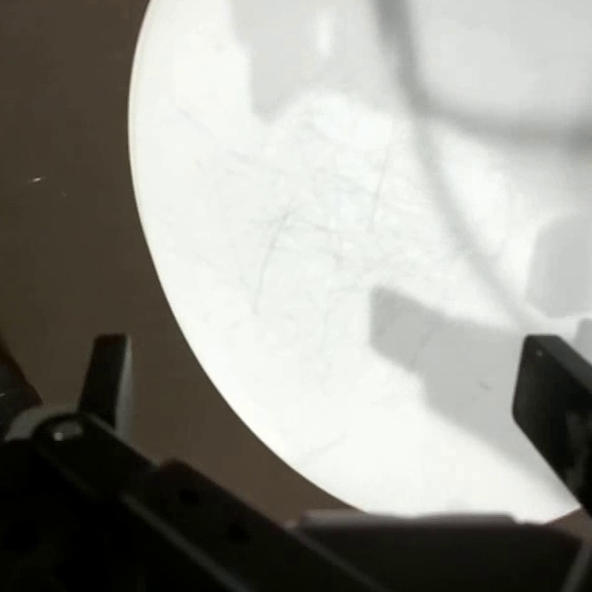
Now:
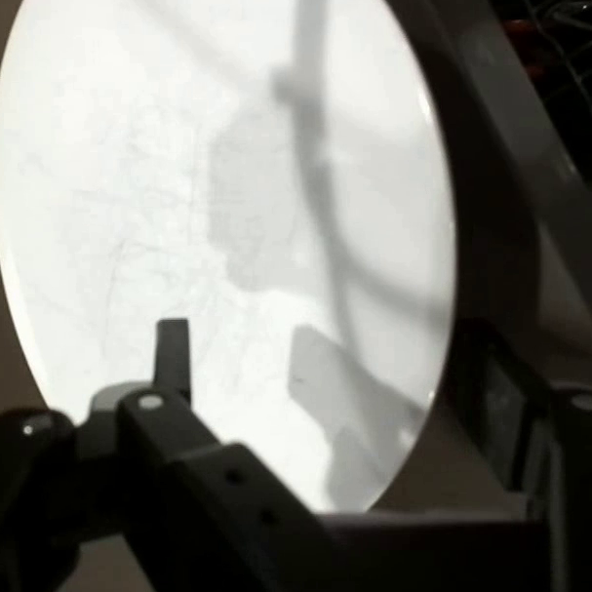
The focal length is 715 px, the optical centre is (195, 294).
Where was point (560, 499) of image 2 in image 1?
on the gripper
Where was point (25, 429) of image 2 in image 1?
on the gripper
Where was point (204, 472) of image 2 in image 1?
on the gripper
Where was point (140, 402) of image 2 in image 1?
on the gripper
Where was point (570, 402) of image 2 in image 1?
on the gripper
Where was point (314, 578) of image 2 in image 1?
on the gripper
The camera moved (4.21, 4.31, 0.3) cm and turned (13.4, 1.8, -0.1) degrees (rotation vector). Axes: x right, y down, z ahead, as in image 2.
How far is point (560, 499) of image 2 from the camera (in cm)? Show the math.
Same point in image 1: it moves with the camera, so can't triangulate
Depth ≈ 9.2 cm
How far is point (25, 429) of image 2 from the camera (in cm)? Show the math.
Same point in image 1: it moves with the camera, so can't triangulate
Depth ≈ 11.3 cm
